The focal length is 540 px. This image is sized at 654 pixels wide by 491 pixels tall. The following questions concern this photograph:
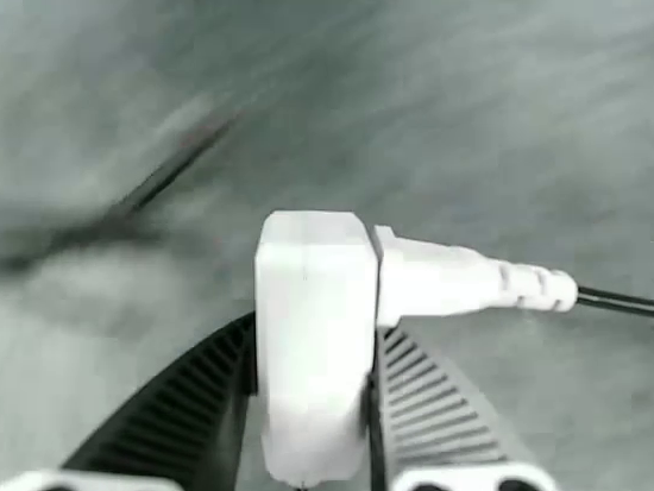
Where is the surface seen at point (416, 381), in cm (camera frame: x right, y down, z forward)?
(1.6, 2.4, 9.7)

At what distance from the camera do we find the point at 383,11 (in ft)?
0.41

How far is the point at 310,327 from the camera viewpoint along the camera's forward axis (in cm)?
10.0

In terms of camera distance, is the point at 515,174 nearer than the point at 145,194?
Yes

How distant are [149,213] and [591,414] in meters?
0.13

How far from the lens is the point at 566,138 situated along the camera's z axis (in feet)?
0.41

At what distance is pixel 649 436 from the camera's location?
0.14 m

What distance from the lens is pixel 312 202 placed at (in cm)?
14.4

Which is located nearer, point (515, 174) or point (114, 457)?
point (114, 457)

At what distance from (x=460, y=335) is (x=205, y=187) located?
81 mm

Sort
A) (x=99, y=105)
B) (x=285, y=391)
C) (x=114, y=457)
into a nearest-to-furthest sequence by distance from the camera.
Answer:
(x=114, y=457) → (x=285, y=391) → (x=99, y=105)

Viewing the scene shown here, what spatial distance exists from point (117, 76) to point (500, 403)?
5.42 inches

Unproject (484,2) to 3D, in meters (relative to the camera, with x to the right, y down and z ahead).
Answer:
(0.035, -0.053, 0.120)

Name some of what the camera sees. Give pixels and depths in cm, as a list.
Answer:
- white outlet socket (309, 279): 9.7 cm

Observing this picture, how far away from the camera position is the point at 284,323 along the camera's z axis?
10.0 cm

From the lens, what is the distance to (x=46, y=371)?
0.19 metres

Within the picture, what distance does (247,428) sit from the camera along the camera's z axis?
0.17m
